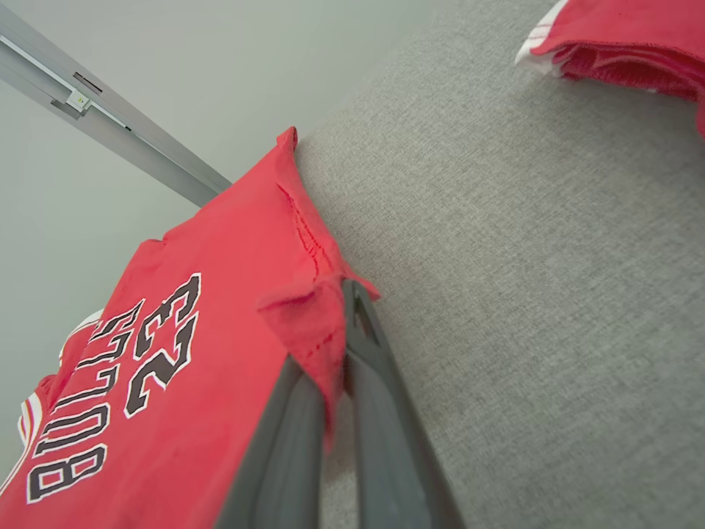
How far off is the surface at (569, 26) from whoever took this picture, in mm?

138 millimeters

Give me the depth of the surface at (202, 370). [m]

0.193 meters

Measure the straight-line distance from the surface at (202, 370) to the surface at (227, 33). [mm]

467 millimeters

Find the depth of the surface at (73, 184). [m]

0.527 meters

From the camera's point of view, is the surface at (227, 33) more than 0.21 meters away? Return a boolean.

true

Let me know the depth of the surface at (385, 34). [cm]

54.0 centimeters

